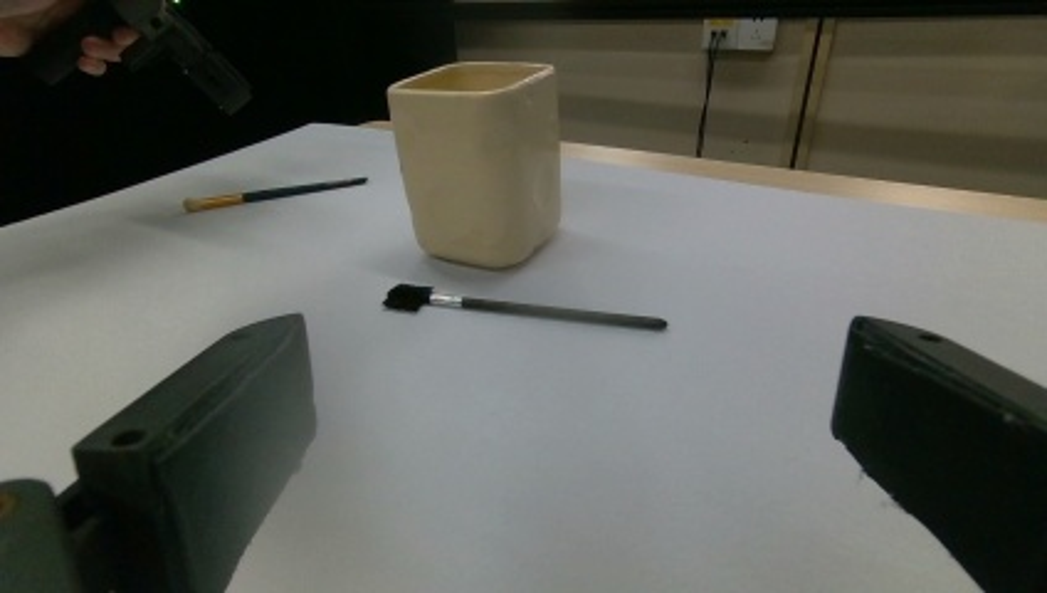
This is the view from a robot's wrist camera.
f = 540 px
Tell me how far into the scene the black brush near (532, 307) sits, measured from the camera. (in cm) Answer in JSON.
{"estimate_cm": 29.9}
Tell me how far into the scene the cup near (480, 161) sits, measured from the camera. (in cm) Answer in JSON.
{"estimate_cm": 29.5}
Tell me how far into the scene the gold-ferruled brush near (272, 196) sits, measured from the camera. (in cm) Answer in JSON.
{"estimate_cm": 47.8}
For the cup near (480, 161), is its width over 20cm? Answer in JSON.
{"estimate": false}
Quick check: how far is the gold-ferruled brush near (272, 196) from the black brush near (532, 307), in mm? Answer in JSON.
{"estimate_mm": 305}
